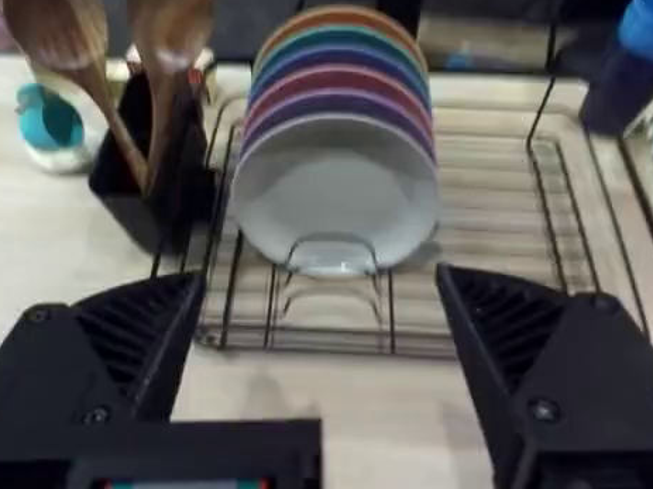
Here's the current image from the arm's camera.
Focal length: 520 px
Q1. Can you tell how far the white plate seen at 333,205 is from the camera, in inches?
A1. About 18 inches.

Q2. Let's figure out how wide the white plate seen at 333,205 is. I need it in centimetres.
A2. 17 centimetres, roughly.

